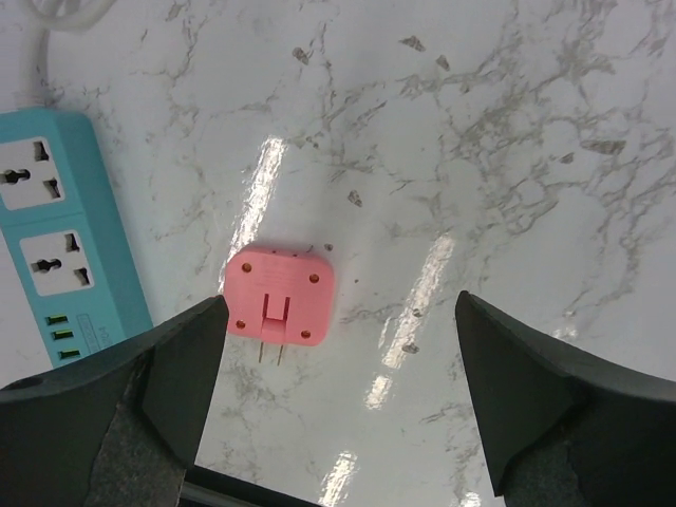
**Question:** Which gripper side, right or left, should face away from the teal power strip at x=59, y=217 for a sideways push, as the camera sees it?
**Answer:** Right.

**Question:** When the gripper slides sideways to push the teal power strip at x=59, y=217, which side of the gripper trails, left or right, from the camera's view?
**Answer:** Right.

